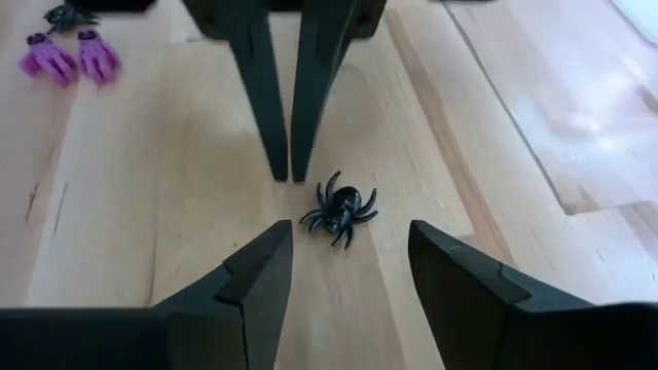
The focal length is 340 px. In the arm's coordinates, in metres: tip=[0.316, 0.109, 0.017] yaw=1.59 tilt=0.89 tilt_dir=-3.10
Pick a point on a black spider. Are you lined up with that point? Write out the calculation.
Black spider: at (341, 212)
Where the gripper would land if it went straight down: (353, 265)
Gap right in the picture: about -0.005 m
Gap up in the picture: about 0.021 m
Picture right, in the arm's axes = (cos(yaw), sin(yaw)) = (cos(1.59), sin(1.59)) = (-0.019, 1.000)
Picture up, in the arm's axes = (-sin(yaw), cos(yaw)) = (-1.000, -0.019)
Move = gap right * picture right + gap up * picture up = -0.005 * (-0.019, 1.000) + 0.021 * (-1.000, -0.019) = (-0.021, -0.005) m
New position = tip + move = (0.316, 0.109) + (-0.021, -0.005) = (0.295, 0.104) m
Length of the move = sqrt((-0.021)^2 + (-0.005)^2) = 0.022 m
Lined up (within 0.02 m)? 0.022 >= 0.02, so no
